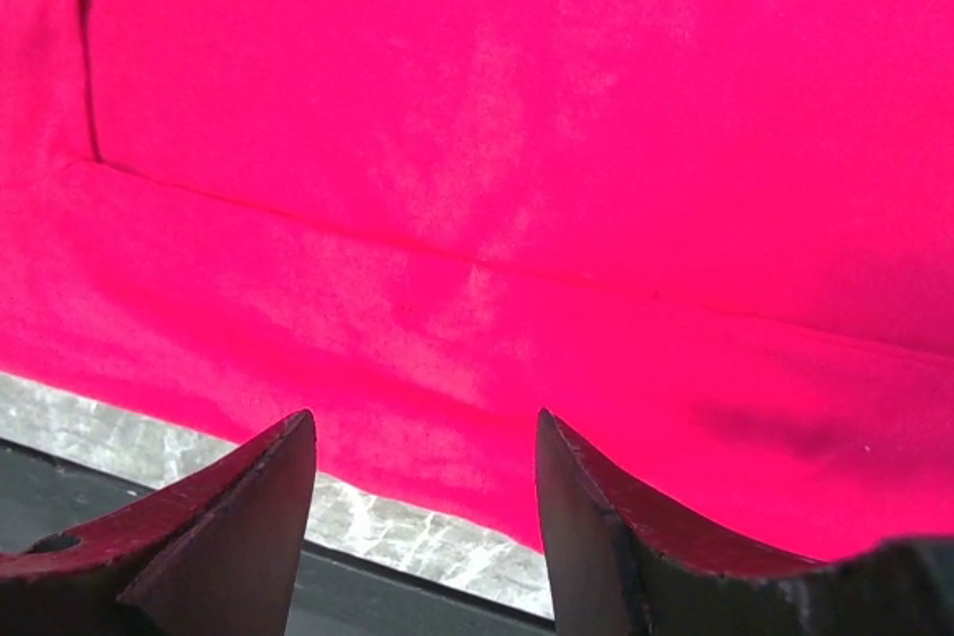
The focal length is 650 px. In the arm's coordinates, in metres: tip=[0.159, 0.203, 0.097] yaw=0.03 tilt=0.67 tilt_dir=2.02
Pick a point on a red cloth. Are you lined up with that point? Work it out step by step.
Red cloth: at (434, 200)
Where the gripper would land, going straight down: (507, 341)
Offset right in the image: about -0.027 m
Offset up in the image: about 0.048 m
Image right, in the arm's axes = (cos(yaw), sin(yaw)) = (cos(0.03), sin(0.03)) = (1.000, 0.030)
Image up, in the arm's axes = (-sin(yaw), cos(yaw)) = (-0.030, 1.000)
Move = offset right * image right + offset up * image up = -0.027 * (1.000, 0.030) + 0.048 * (-0.030, 1.000) = (-0.028, 0.047) m
Target = tip + move = (0.159, 0.203) + (-0.028, 0.047) = (0.131, 0.250) m
Distance to move = sqrt((-0.028)^2 + 0.047^2) = 0.055 m
Lined up (within 0.02 m)? 0.055 >= 0.02, so no
